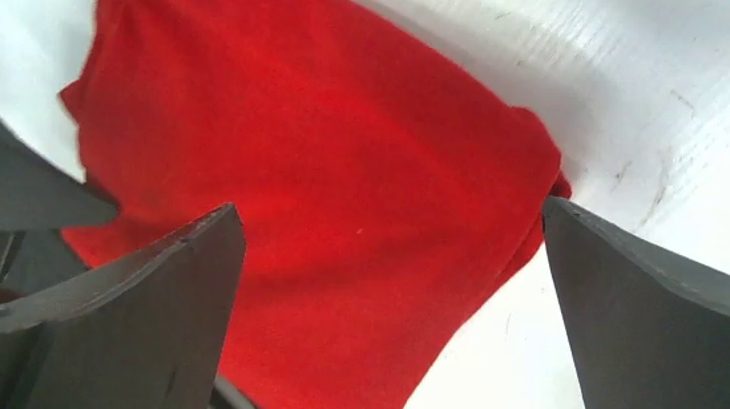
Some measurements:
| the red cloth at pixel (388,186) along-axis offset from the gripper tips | 5.4 centimetres. |
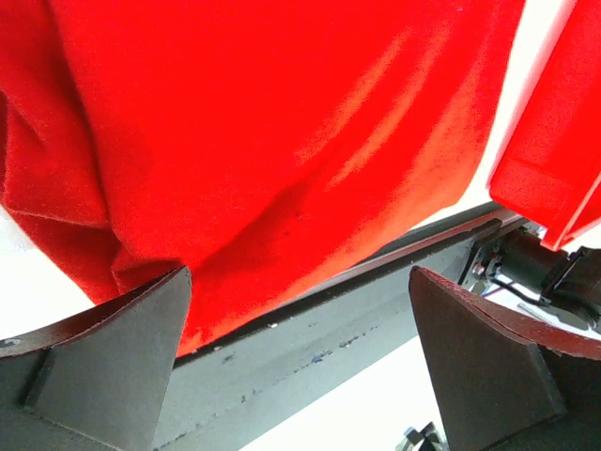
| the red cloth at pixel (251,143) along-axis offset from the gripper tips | 2.7 centimetres. |
